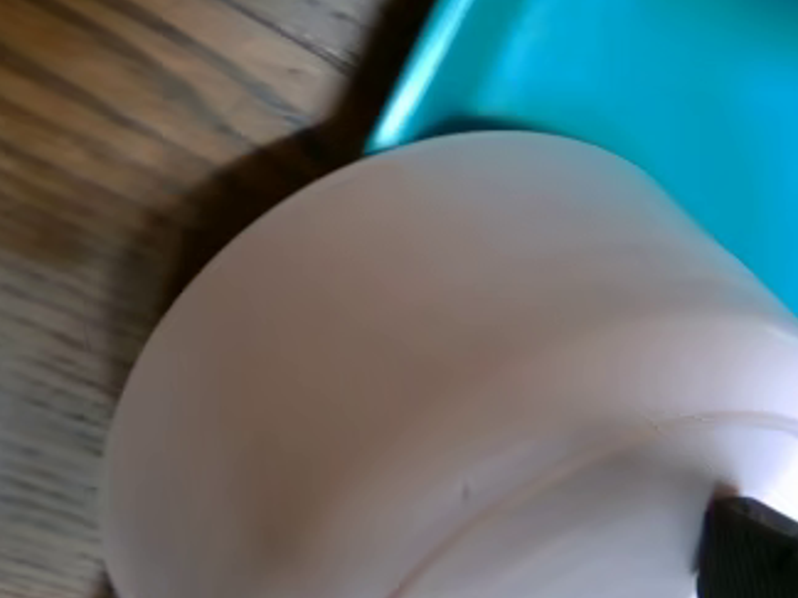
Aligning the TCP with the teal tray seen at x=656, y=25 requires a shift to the right.
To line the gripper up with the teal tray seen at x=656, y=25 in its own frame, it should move 5.5 centimetres right and 4.7 centimetres up.
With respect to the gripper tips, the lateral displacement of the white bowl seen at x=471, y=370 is 1.6 centimetres right.
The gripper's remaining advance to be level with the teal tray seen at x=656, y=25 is 6.2 centimetres.
